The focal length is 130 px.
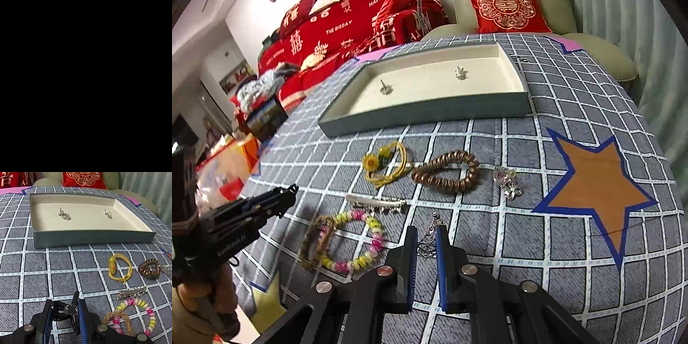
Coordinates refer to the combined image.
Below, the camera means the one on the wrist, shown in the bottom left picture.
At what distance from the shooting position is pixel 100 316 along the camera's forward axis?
0.152 meters

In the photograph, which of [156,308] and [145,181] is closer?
[156,308]

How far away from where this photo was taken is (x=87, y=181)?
0.993m

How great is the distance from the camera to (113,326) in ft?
0.463

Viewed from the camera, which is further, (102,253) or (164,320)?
(102,253)

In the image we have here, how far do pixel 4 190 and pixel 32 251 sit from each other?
44.9 centimetres

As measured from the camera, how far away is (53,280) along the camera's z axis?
0.173 m

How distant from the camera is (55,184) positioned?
2.582 feet

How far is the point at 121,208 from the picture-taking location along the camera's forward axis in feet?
1.344

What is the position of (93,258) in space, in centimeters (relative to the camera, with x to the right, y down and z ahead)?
(1.3, 0.0, 22.2)

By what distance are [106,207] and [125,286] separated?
0.304 m

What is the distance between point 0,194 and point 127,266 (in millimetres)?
508

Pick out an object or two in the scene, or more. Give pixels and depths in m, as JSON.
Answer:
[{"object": "silver ornament", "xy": [71, 311], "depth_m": 0.116}]

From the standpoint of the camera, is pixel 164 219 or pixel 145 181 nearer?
pixel 164 219

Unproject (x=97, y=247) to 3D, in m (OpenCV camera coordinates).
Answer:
(0.022, -0.019, 0.245)

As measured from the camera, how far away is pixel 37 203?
0.339m

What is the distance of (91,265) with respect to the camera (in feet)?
0.685

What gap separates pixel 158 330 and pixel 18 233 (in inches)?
11.78
